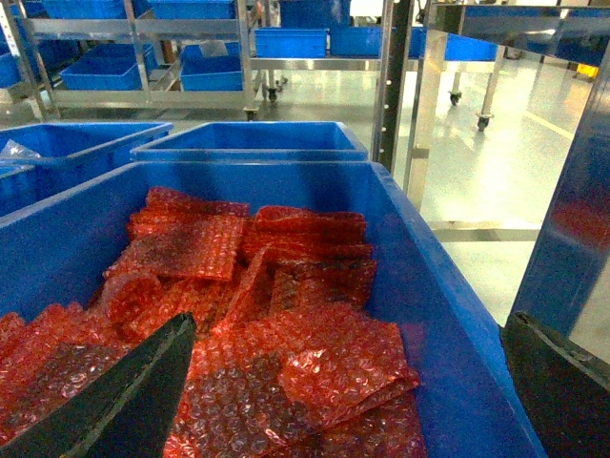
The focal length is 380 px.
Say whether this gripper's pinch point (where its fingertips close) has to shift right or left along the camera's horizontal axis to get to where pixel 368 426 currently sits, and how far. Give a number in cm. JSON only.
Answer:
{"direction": "right", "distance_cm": 2.5}

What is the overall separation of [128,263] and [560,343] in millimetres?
409

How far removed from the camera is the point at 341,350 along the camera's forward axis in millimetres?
257

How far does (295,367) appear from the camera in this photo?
0.816 feet

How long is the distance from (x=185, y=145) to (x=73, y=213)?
409 millimetres

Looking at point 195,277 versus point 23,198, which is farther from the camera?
point 23,198

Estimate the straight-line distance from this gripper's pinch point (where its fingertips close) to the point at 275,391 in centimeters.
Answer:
15.8

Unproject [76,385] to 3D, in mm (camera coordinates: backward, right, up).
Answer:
(-233, -143, -90)

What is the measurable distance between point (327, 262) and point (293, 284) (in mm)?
53

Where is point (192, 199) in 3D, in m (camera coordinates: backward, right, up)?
(-0.506, -0.157, 0.050)

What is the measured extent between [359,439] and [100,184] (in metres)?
0.387

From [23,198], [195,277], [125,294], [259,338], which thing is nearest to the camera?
[259,338]

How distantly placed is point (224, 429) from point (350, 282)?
24.7cm

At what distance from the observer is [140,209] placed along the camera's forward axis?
0.525 m

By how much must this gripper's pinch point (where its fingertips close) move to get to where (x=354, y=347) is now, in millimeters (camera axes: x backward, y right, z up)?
(-158, 20, -52)

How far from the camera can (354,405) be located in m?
0.231

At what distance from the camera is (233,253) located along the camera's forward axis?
41.3 centimetres

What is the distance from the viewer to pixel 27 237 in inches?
12.89

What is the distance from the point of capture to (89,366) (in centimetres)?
24.7

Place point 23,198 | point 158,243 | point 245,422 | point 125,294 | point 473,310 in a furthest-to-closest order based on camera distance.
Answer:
point 23,198
point 158,243
point 125,294
point 245,422
point 473,310

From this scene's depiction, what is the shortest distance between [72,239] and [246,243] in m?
0.176

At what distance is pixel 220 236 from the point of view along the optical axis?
44.1cm

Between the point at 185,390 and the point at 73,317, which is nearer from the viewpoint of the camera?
the point at 185,390

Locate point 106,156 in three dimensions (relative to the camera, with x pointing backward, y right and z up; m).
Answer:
(-0.674, -0.361, 0.145)

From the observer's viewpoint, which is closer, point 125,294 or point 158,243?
point 125,294

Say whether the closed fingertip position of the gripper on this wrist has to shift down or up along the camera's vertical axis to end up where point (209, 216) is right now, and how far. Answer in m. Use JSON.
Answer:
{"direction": "up", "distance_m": 0.051}

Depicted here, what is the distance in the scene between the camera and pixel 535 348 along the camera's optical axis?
8.8 centimetres
